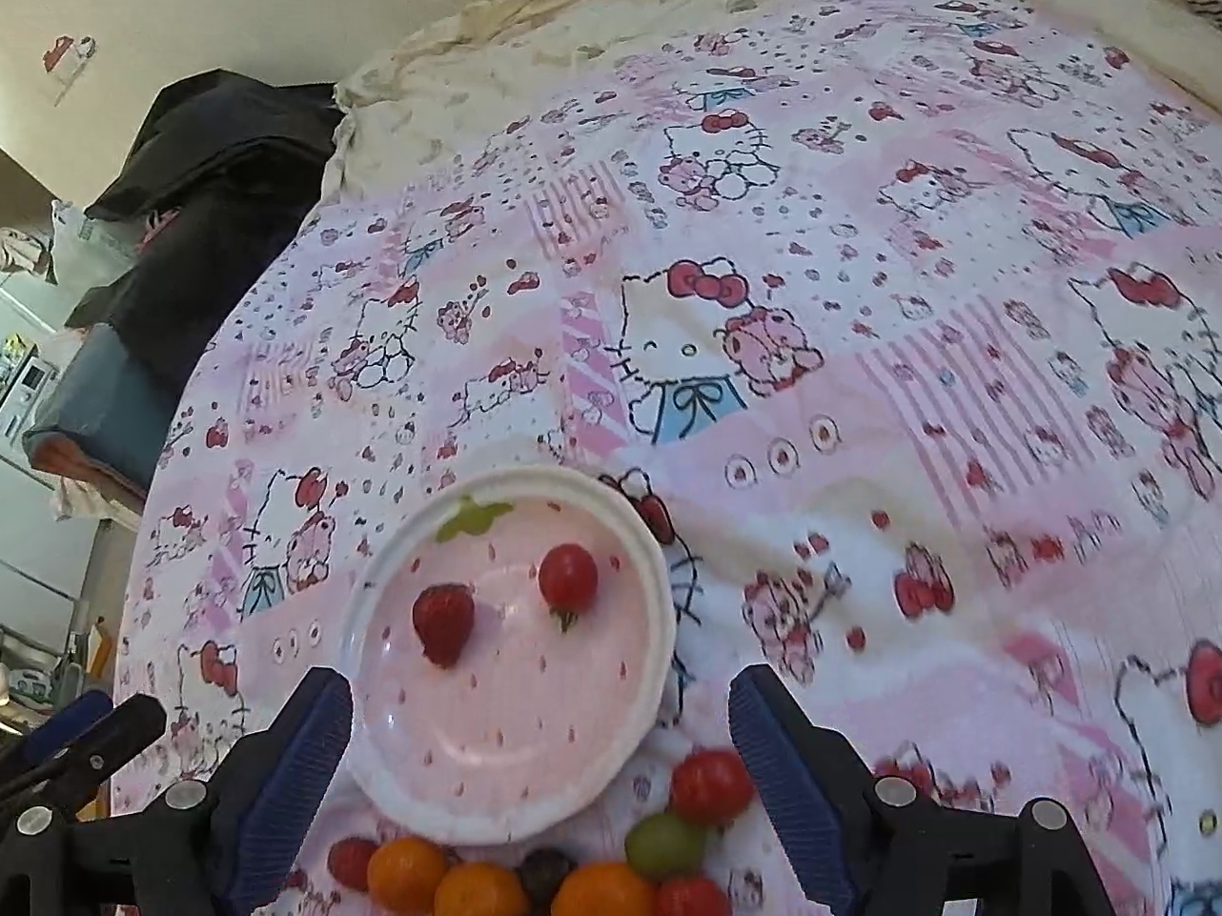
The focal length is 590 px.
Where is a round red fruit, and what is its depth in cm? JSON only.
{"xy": [565, 576], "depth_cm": 28.2}
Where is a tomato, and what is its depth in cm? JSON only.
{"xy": [708, 786], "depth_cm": 19.9}
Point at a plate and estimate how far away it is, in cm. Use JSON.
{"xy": [492, 748], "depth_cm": 28.2}
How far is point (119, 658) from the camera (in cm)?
43.4
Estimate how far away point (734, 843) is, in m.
0.200
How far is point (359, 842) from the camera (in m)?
0.266
